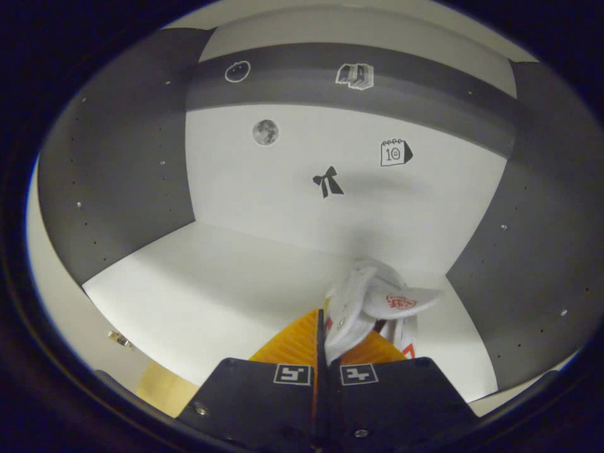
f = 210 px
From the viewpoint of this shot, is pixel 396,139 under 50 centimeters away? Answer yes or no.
Yes
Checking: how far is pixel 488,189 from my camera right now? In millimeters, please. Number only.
179
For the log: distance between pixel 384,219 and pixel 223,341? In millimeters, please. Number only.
256
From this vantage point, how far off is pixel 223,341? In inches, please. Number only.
5.6
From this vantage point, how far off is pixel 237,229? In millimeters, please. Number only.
356
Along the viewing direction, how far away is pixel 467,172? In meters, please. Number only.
0.183
